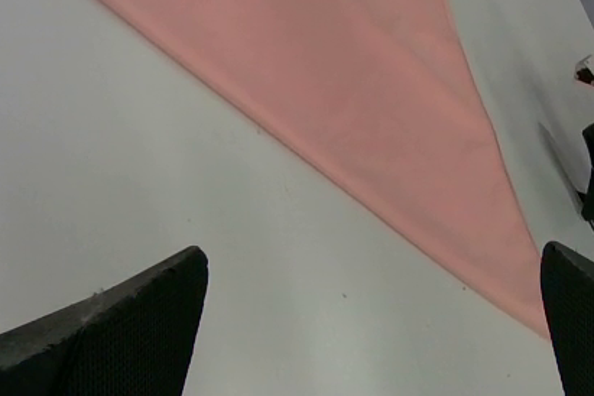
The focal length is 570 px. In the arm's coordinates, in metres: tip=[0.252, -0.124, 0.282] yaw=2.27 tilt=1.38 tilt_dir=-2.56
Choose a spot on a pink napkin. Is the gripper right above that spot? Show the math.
Pink napkin: pixel (331, 45)
Going straight down, the gripper lands at: (149, 375)
Gap right in the picture ≈ 0.115 m
Gap up in the picture ≈ 0.312 m
Picture right, in the arm's axes = (cos(yaw), sin(yaw)) = (cos(2.27), sin(2.27)) = (-0.644, 0.765)
Picture up, in the arm's axes = (-sin(yaw), cos(yaw)) = (-0.765, -0.644)
Move = gap right × picture right + gap up × picture up = 0.115 × (-0.644, 0.765) + 0.312 × (-0.765, -0.644) = (-0.313, -0.113) m
Goal = tip + move = (0.252, -0.124) + (-0.313, -0.113) = (-0.061, -0.237) m
Distance to move = √((-0.313)² + (-0.113)²) = 0.333 m
Lined up (within 0.02 m)? 0.333 ≥ 0.02, so no
